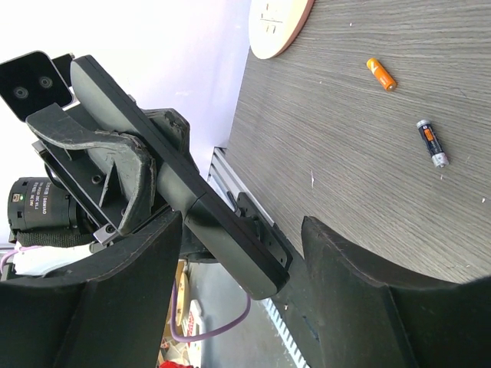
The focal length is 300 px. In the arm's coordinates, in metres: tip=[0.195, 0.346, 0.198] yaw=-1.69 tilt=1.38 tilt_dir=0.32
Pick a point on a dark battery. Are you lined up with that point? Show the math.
Dark battery: at (439, 157)
Spot straight below the gripper: (241, 219)
Error right in the picture: about -0.004 m
Error up in the picture: about 0.057 m
Picture right, in the arm's axes = (cos(yaw), sin(yaw)) = (cos(-1.69), sin(-1.69)) = (-0.119, -0.993)
Picture up, in the arm's axes = (-sin(yaw), cos(yaw)) = (0.993, -0.119)
Move = error right * picture right + error up * picture up = -0.004 * (-0.119, -0.993) + 0.057 * (0.993, -0.119) = (0.057, -0.003) m
New position = tip + move = (0.195, 0.346) + (0.057, -0.003) = (0.252, 0.343) m
Distance to move = sqrt(0.057^2 + (-0.003)^2) = 0.057 m
Lined up (within 0.02 m)? 0.057 >= 0.02, so no
